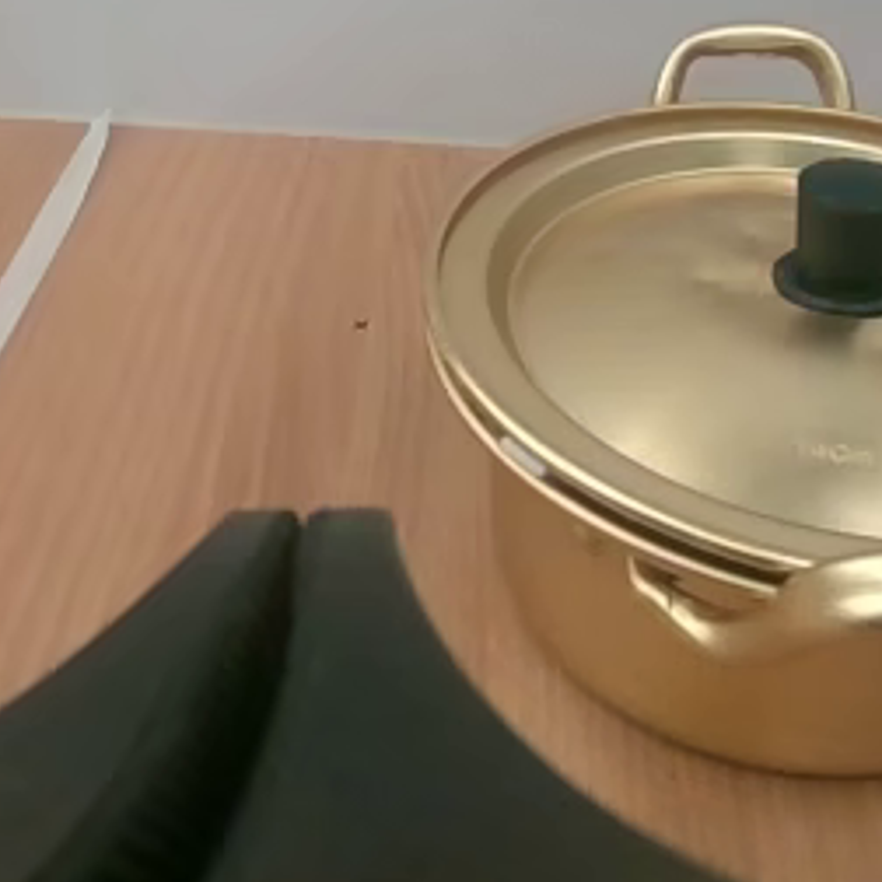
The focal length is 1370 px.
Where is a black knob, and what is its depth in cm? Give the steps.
Position in the image: (855, 204)
Edge pixels: (839, 312), (850, 158)
Span in pixels = √((850 - 839)² + (312 - 158)²) = 154 px
Physical span ≈ 3.2 cm
Distance from the camera = focal length · physical span / span in pixels = 1370 · 3.2 / 154 = 28.5 cm
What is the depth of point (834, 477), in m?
0.242
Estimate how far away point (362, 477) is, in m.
0.342
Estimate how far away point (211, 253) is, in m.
0.427
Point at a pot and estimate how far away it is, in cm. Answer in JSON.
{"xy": [855, 414], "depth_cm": 25.3}
